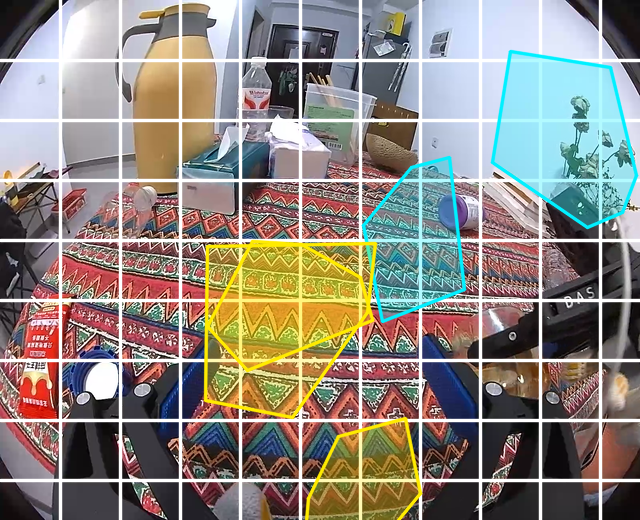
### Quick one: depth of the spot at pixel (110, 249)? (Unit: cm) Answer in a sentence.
I'd estimate 21.5 cm.

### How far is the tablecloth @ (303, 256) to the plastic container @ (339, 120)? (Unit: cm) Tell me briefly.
About 36.0 cm apart.

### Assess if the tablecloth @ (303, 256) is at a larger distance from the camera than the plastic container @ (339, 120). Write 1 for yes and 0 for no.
0

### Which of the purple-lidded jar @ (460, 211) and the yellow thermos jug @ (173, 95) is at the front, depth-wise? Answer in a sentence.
The nearer one is the yellow thermos jug.

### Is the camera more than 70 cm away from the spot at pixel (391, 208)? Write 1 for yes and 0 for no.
0

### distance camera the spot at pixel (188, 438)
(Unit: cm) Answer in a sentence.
The camera is 11.4 cm from the spot at pixel (188, 438).

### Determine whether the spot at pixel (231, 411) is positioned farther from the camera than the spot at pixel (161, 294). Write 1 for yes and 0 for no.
0

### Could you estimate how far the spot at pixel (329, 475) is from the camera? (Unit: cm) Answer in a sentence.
It's roughly 11.4 cm from the lens.

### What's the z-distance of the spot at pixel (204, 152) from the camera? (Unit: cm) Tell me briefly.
Looks like 30.3 cm.

